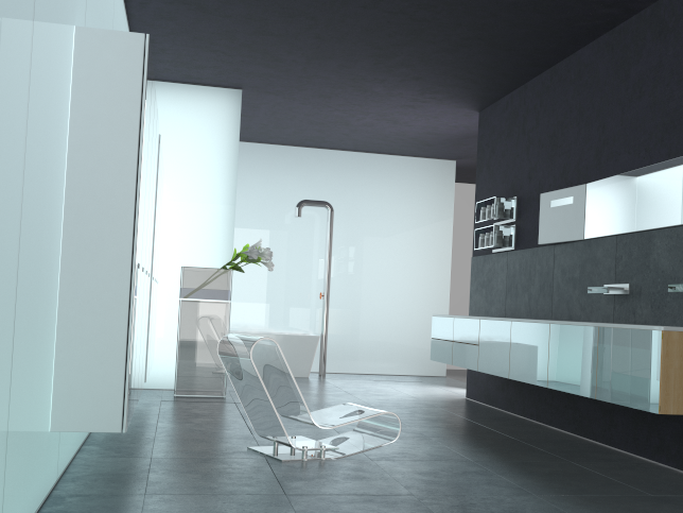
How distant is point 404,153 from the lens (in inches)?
632

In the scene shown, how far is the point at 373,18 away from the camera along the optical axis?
28.7ft

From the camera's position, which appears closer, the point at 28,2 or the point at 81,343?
the point at 28,2

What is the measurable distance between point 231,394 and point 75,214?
6.44m

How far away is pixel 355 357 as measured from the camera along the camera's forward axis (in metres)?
15.9

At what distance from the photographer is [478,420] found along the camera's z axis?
976 centimetres

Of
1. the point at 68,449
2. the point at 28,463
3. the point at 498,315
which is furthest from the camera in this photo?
the point at 498,315

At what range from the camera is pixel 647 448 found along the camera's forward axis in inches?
292

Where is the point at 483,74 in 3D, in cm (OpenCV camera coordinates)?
(159, -203, 1051)

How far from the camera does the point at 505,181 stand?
11245mm

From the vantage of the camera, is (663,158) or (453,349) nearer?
(663,158)

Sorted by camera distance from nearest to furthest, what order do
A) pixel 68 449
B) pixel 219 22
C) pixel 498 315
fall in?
pixel 68 449, pixel 219 22, pixel 498 315

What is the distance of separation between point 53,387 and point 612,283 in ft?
16.3

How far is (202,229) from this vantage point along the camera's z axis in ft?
38.7

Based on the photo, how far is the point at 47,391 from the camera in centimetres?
500

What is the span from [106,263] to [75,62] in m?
1.12

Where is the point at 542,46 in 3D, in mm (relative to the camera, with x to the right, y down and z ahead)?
(1993, -2082, 9257)

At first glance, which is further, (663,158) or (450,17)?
(450,17)

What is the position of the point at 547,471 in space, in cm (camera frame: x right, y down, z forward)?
(149, 155, 667)

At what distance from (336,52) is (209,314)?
3330mm

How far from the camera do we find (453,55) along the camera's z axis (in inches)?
386

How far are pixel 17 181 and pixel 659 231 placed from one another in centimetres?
527

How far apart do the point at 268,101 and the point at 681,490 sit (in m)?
8.11
